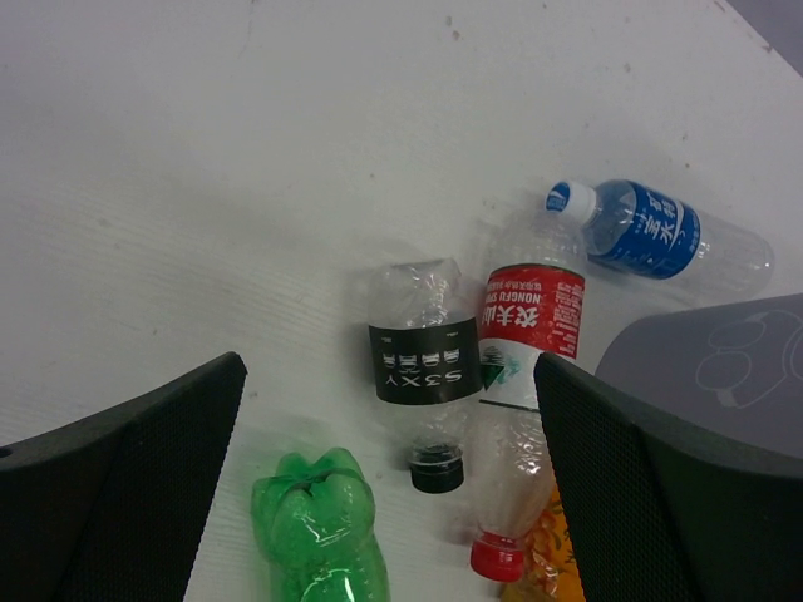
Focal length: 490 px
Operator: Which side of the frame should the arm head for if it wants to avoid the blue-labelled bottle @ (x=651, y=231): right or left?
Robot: left
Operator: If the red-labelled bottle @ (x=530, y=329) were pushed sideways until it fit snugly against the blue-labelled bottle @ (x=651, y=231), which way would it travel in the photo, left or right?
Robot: right
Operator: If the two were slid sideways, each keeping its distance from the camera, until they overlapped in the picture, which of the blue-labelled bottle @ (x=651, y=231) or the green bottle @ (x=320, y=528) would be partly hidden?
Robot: the blue-labelled bottle
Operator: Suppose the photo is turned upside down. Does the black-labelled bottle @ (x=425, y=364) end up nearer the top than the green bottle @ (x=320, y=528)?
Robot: no
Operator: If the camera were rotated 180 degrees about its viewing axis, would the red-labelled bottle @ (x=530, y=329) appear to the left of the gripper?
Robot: yes
